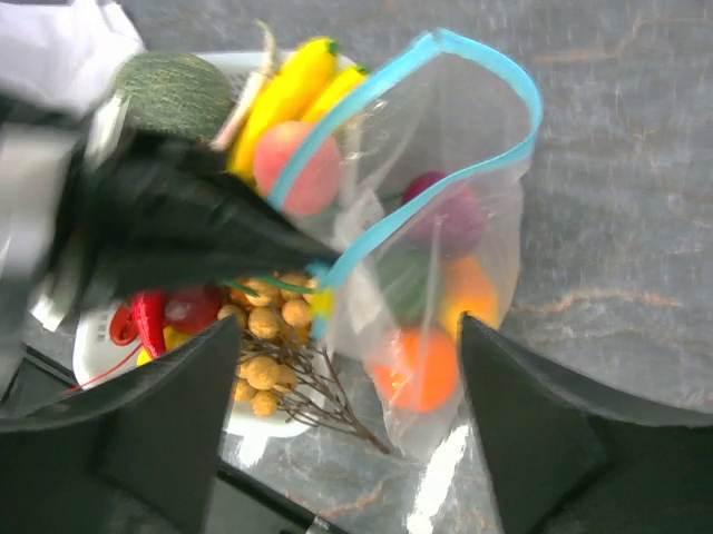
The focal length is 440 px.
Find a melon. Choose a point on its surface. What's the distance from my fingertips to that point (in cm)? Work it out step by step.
Where the fingertips would meet: pixel (348, 328), depth ≈ 14.9 cm
Melon: pixel (179, 94), depth ≈ 36.1 cm
Ahead = object depth - fingertip depth = 36.1 - 14.9 = 21.2 cm
Right of the fingertips ≈ -14.4 cm
Down from the fingertips ≈ -16.6 cm
Total distance = √(ahead² + right² + down²) = √(21.2² + (-14.4)² + (-16.6)²) = 30.5 cm
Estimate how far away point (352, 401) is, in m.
0.461
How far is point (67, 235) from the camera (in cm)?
15.1
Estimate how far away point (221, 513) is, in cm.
47.9
